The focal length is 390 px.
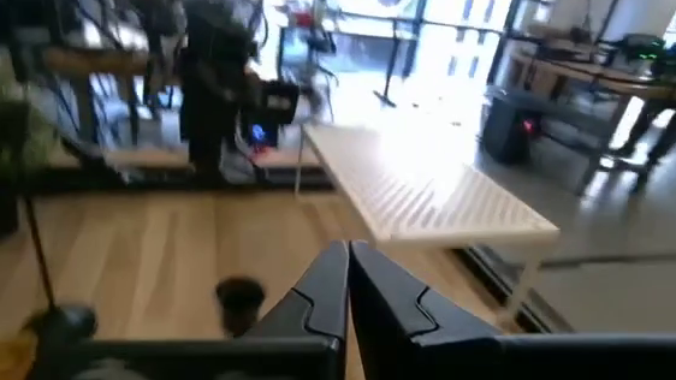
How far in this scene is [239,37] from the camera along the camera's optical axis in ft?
1.527

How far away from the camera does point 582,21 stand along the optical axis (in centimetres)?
348.1

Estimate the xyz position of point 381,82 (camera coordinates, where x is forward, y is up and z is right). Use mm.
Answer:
(4543, 1235, 496)

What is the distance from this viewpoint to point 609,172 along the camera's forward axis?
3.235 metres

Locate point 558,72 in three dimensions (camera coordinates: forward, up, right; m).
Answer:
(3.325, 0.969, 1.821)

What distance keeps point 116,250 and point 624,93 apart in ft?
10.830

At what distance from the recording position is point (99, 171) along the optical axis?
0.588 meters

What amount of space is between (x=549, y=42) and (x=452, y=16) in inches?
44.24

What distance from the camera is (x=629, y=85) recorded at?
2763mm

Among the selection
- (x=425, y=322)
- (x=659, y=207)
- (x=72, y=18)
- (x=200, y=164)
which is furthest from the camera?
(x=659, y=207)

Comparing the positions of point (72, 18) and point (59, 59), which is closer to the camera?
point (59, 59)

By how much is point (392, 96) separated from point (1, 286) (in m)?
4.357

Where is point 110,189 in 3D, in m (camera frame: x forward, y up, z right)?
(0.610, 0.001, -0.368)

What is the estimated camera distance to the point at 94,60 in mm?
1405

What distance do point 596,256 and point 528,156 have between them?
1.403 meters

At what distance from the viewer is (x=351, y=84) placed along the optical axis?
431.8 cm

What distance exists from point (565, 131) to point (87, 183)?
11.735 feet

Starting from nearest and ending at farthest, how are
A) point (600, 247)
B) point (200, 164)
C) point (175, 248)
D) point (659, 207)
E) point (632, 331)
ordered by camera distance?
point (175, 248) → point (200, 164) → point (632, 331) → point (600, 247) → point (659, 207)

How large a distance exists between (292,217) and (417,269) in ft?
0.699

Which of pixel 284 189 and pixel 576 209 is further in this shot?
pixel 576 209

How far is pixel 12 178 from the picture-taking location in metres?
0.439

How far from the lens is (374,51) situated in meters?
4.384

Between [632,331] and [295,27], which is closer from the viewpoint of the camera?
[632,331]
